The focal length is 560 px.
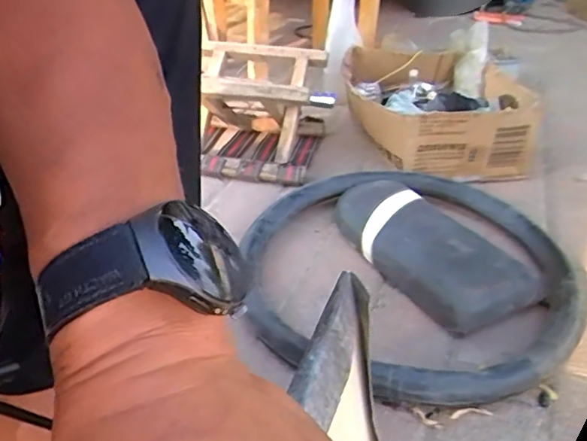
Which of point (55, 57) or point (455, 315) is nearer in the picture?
point (55, 57)

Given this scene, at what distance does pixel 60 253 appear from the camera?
0.193 m

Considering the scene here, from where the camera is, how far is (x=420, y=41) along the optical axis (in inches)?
62.56

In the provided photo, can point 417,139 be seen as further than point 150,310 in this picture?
Yes

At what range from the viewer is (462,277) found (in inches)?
26.33

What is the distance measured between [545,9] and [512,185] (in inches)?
59.75

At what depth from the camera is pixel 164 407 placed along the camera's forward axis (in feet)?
0.569

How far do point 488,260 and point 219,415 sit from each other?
583mm

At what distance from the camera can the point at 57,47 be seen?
21.9 cm

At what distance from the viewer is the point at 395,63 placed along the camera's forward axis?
1.173 meters

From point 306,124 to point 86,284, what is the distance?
94.7 cm

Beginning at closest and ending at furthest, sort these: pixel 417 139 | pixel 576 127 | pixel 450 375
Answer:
1. pixel 450 375
2. pixel 417 139
3. pixel 576 127

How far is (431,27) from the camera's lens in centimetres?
148.7

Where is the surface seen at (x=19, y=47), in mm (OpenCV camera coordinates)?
(-103, -65, 212)

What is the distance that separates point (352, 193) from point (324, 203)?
4.7cm

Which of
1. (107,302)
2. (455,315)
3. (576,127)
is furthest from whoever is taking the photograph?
(576,127)

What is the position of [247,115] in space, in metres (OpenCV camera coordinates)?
(-0.090, -0.205, 1.102)

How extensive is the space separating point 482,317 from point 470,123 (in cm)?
36.7

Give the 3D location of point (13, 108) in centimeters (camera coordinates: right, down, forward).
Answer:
(-10.3, -4.1, 20.7)

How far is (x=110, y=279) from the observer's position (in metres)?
0.185

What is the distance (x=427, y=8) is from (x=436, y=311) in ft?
3.319

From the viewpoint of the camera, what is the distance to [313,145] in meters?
1.068

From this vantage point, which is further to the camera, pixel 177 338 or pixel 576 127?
pixel 576 127
